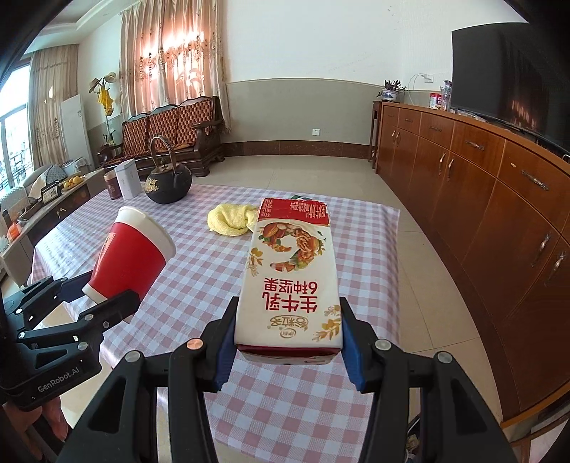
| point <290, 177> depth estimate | 1.91 metres |
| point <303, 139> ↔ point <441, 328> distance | 2.42 metres |
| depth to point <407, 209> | 1.43 metres |
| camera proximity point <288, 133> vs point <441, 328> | point <441, 328> |
